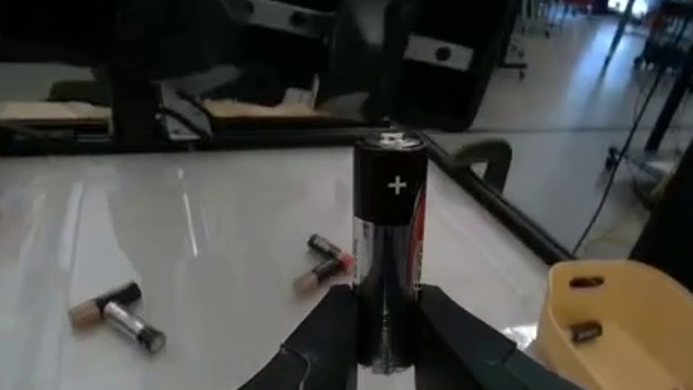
how far is the black battery at x=386, y=238 from the point at x=248, y=203 in real life
Tell me briefly.
Close to 42.1 cm.

Am I right that the black battery at x=386, y=238 is closer to the camera than the point at x=248, y=203, or not?
Yep

Give the depth of the point at x=583, y=102 relative to the camera. Tell me briefly.
410.7 cm, roughly.

how far away is the point at x=241, y=283 from the camera in this shot
Tell me briefly.
38.9 cm from the camera.

From the point at x=408, y=356, how far is the point at x=542, y=33? Tell me briefly.
~638.2 cm

Please report the distance between the lens and the point at x=487, y=174. Tell me briefly.
Roughly 64.1 cm from the viewpoint.

Does the point at x=542, y=33 lie farther from the camera than the point at x=408, y=356?
Yep

